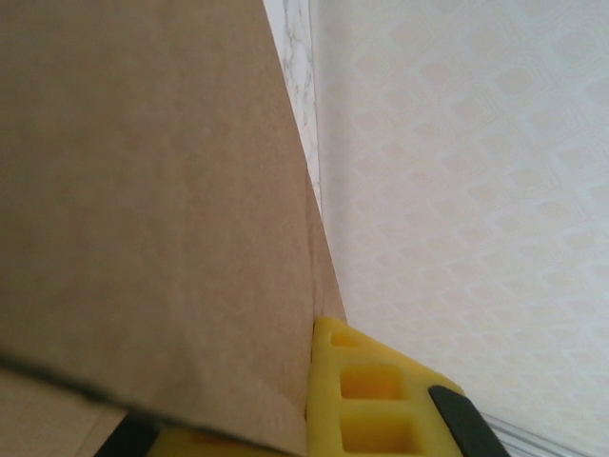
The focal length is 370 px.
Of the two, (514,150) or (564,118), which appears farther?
(514,150)

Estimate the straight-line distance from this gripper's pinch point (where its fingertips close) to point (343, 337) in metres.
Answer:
0.016

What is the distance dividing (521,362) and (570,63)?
1.437ft

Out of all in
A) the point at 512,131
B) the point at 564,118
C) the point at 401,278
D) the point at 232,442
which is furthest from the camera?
the point at 401,278

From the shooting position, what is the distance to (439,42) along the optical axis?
1.138 ft

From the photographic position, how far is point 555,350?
51.3 cm

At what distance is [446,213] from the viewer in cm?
46.1

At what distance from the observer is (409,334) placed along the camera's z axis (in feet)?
2.160

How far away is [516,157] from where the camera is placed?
37.6 cm

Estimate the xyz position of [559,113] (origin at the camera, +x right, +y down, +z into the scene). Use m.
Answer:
(0.232, -0.102, 0.334)

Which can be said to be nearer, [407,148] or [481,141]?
[481,141]

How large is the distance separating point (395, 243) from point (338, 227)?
91 mm

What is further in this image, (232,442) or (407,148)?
(407,148)

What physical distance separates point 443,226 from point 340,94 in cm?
20.9

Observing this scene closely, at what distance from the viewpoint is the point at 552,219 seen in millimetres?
397

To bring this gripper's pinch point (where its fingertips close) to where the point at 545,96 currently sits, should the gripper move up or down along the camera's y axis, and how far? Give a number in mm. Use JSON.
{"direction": "up", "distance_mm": 146}

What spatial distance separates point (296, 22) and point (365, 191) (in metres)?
0.234

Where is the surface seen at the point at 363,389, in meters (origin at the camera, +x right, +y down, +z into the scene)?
(0.012, 0.032, 0.072)

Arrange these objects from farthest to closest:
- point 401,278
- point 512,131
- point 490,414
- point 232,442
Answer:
point 490,414, point 401,278, point 512,131, point 232,442

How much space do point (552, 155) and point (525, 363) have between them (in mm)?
353

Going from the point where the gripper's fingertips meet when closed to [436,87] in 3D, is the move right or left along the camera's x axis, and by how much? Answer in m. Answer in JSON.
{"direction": "right", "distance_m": 0.133}

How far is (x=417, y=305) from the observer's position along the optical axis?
0.599 m

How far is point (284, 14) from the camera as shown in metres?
0.323

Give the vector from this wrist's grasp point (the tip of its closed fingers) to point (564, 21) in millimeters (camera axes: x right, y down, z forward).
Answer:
(207, -193, 198)

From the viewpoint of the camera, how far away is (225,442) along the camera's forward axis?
0.050 metres

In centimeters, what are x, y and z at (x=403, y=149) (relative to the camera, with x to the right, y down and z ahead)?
(11.8, -9.0, 43.6)

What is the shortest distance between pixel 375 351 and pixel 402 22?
362 mm
